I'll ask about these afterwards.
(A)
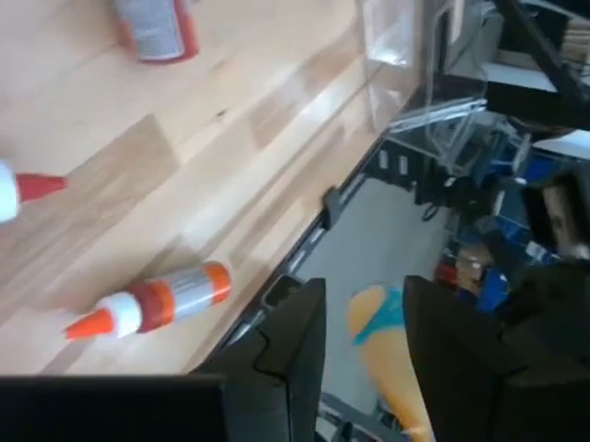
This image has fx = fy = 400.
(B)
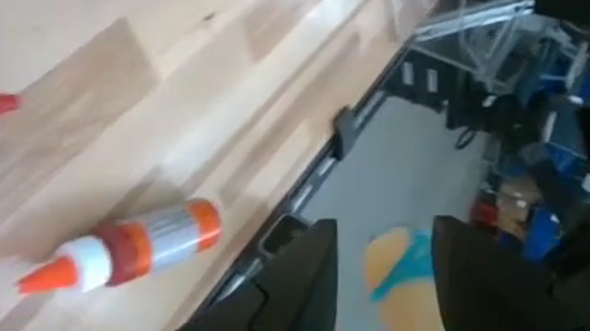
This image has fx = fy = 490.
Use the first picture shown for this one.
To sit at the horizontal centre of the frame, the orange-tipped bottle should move right.
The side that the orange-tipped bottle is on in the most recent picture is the left.
